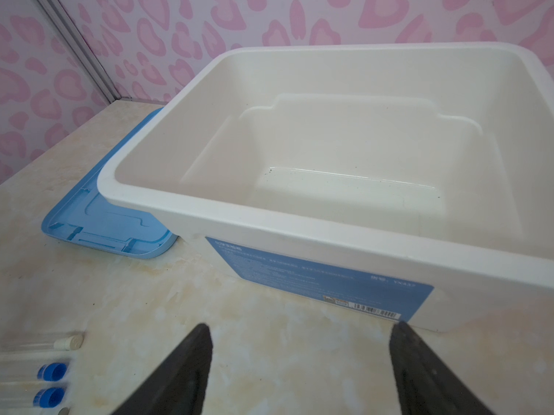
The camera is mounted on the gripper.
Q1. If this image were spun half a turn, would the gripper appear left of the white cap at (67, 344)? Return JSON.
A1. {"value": "yes"}

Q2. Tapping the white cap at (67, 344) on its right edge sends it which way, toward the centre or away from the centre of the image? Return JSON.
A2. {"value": "away from the centre"}

